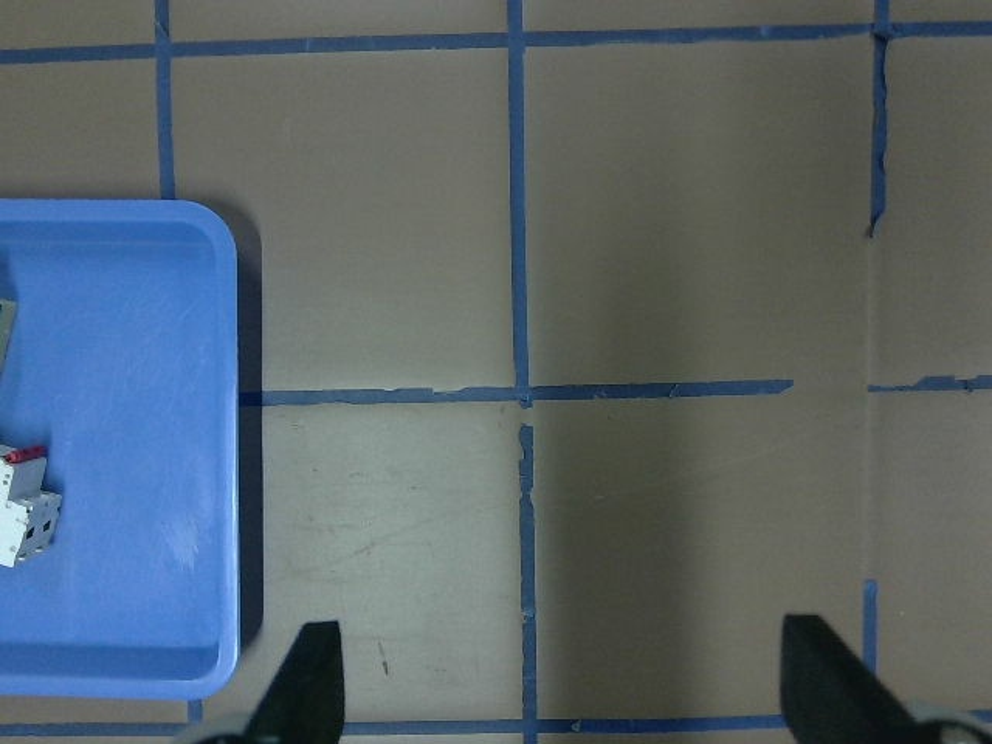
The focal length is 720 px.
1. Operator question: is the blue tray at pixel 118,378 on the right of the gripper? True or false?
false
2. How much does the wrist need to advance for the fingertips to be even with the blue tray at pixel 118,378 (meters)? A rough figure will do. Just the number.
0.34
